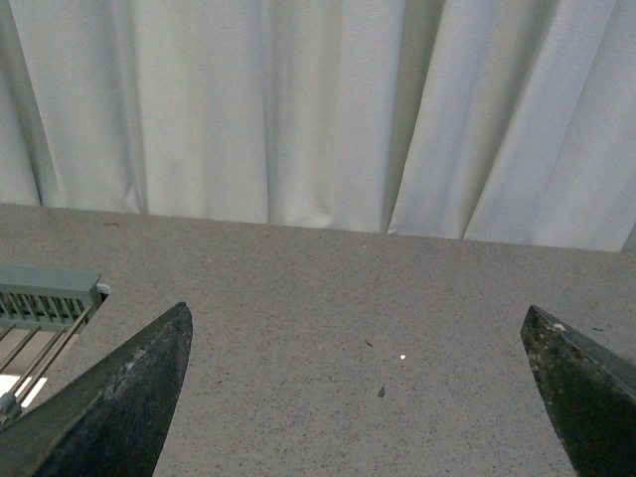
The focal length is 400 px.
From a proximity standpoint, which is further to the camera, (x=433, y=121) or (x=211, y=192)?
(x=211, y=192)

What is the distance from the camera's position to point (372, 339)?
1.524 feet

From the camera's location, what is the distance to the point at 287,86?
0.552 m

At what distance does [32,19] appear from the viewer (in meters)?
0.508

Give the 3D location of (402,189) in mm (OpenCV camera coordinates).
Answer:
(133, -86, 616)

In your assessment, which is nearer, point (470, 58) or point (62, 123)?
point (470, 58)

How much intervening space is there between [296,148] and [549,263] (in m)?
0.432

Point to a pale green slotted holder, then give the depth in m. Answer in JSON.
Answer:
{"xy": [45, 295], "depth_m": 0.490}

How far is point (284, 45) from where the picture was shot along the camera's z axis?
1.719ft

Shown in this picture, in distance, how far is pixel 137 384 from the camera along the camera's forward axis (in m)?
0.074

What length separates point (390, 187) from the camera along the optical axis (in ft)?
2.076

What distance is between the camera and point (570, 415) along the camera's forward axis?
8.3cm

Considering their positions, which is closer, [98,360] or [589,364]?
[589,364]

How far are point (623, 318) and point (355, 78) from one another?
1.569ft

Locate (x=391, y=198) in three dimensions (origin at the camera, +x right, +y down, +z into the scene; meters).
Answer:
(0.119, -0.075, 0.642)

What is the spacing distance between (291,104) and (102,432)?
1.808 ft

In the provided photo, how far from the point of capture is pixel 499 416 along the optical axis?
387mm

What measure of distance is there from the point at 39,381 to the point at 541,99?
692 millimetres
